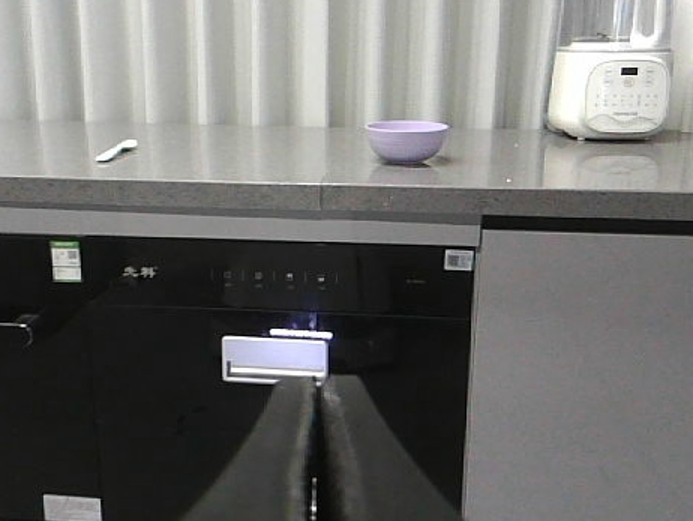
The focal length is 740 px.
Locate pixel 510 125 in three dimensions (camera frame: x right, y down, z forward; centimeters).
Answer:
(35.8, -29.5, 163.5)

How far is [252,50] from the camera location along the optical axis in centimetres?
160.7

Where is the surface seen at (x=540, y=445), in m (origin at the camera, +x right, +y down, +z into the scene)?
(0.285, 0.272, 1.118)

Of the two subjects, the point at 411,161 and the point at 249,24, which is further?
the point at 249,24

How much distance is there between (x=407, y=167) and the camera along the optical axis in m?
1.186

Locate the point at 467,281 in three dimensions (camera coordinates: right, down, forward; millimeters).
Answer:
(170, 30, 1058)

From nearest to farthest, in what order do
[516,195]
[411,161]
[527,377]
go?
[516,195]
[527,377]
[411,161]

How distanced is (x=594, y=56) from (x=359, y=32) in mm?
494

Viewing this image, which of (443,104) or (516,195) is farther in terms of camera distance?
(443,104)

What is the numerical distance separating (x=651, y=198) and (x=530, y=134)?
0.582 metres

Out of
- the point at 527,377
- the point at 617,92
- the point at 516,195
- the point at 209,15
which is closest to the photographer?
the point at 516,195

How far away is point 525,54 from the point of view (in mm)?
1584

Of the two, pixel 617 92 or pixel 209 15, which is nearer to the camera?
pixel 617 92

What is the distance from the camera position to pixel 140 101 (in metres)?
1.681

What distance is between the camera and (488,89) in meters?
1.597

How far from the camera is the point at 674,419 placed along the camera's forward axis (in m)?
1.088

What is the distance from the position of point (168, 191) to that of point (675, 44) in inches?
42.55

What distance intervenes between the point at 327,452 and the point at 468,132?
152.5cm

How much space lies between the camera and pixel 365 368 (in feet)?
3.637

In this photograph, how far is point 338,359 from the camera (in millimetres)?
1104

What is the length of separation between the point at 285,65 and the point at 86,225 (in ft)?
2.316

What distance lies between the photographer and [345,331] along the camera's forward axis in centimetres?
109.5

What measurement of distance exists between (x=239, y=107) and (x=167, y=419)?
2.566ft
